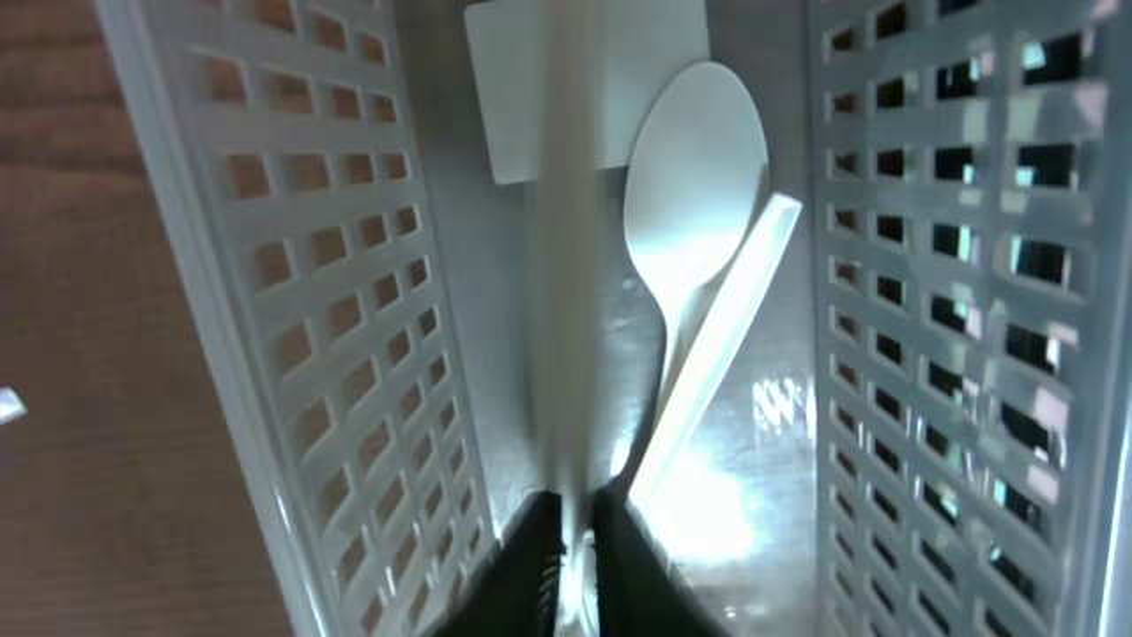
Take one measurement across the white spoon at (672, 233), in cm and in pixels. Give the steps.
Actual size ≈ 3.0 cm
Endpoints: (624, 217), (733, 254)
Size in the image = √((733 - 624)² + (254 - 217)²) = 115 px
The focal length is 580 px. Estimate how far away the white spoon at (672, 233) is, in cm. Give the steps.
Distance = focal length · actual size / size in the image = 580 · 3.0 / 115 = 15.1 cm
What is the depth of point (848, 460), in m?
0.17
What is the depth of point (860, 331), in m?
0.14
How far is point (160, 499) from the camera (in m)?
0.19
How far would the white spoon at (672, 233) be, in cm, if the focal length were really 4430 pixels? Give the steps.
Distance = focal length · actual size / size in the image = 4430 · 3.0 / 115 = 115.6 cm
